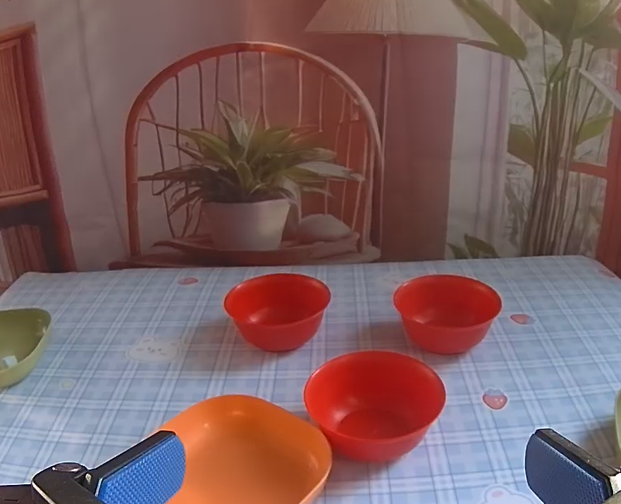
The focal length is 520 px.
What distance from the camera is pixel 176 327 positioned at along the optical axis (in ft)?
2.075

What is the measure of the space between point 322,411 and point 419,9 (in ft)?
1.956

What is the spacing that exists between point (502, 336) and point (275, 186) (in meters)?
0.439

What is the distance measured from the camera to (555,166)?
32.23 inches

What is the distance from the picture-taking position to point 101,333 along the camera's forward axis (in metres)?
0.629

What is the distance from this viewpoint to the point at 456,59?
757mm

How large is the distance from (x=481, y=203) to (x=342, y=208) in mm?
237

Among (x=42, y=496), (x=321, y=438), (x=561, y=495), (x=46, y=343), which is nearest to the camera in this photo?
(x=42, y=496)

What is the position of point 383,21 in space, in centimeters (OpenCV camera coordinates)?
(10.2, -34.8, 73.4)

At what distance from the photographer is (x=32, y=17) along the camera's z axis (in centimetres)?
71.8

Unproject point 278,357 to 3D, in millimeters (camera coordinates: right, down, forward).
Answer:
(-35, 114, 566)

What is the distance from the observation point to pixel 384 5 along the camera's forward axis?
723 millimetres

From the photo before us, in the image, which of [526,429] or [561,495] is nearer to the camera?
[561,495]

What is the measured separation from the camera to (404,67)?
30.13 inches

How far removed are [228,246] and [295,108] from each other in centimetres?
25.7

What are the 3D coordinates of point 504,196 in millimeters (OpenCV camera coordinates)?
(326, -99, 852)

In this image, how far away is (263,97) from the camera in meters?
0.787

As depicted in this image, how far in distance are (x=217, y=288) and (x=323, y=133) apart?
0.959ft

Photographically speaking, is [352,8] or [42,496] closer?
[42,496]

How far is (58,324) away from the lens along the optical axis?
25.73 inches

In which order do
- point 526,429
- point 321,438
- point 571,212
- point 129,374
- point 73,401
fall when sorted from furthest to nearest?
point 571,212
point 129,374
point 73,401
point 526,429
point 321,438

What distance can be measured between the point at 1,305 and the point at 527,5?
937mm
